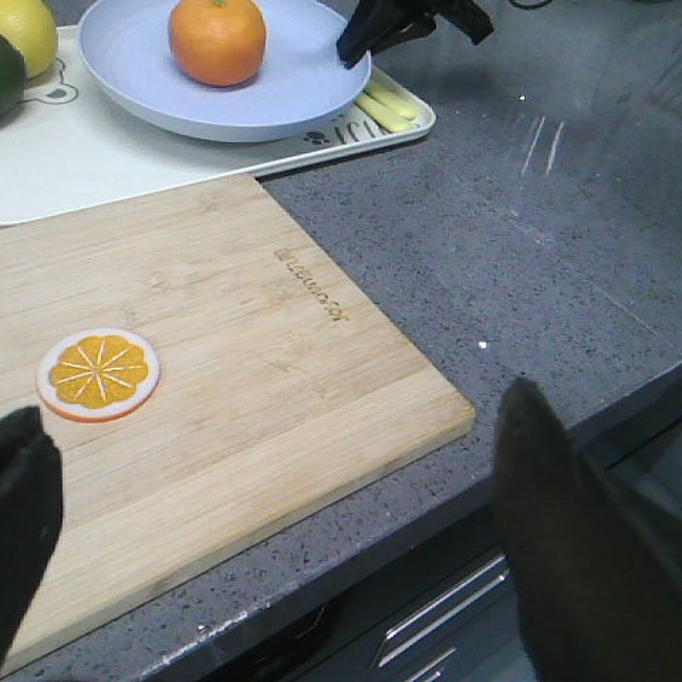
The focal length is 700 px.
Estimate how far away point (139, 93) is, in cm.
54.5
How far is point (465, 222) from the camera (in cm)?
48.6
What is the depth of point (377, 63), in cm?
66.0
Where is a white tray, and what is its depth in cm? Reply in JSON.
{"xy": [71, 152], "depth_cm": 50.0}
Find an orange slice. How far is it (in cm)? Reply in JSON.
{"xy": [97, 375], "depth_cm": 33.8}
